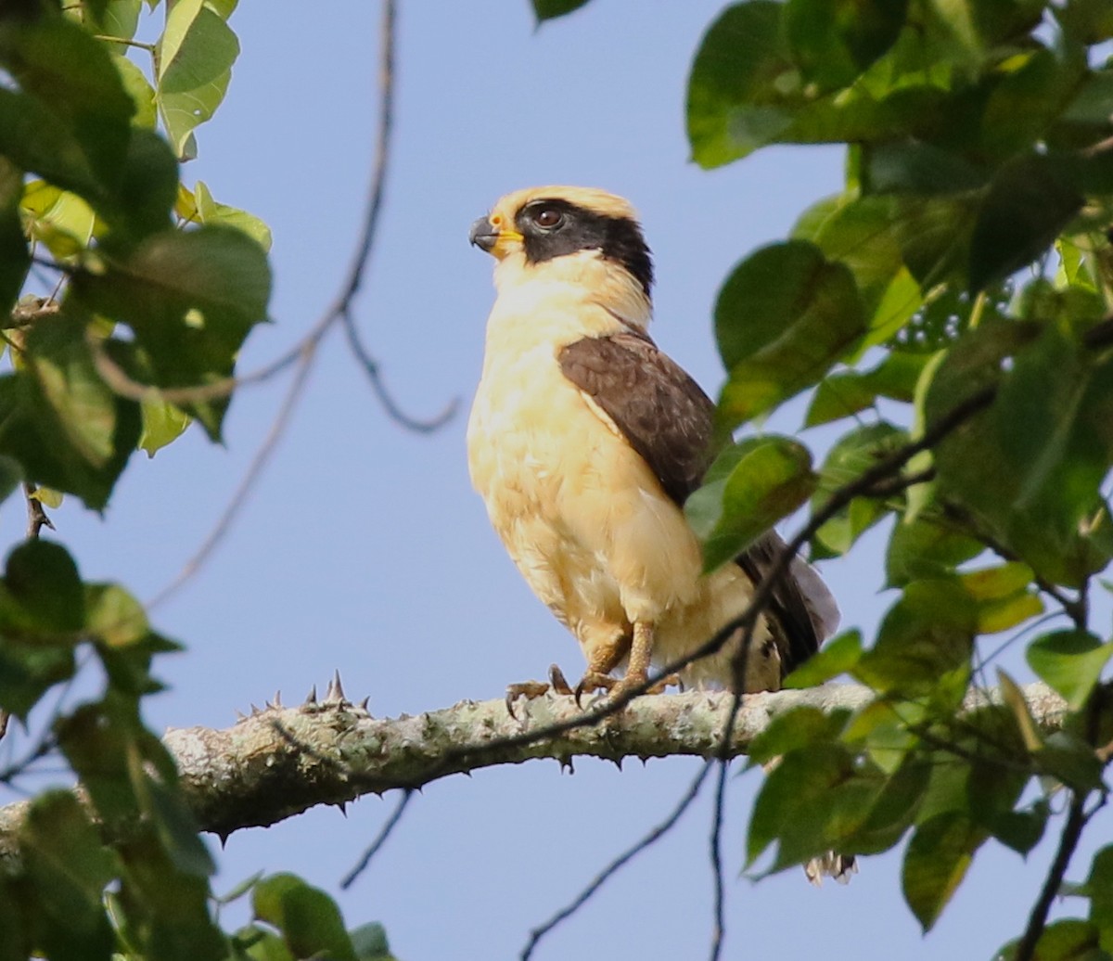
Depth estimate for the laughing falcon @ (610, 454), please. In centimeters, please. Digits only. 116.3
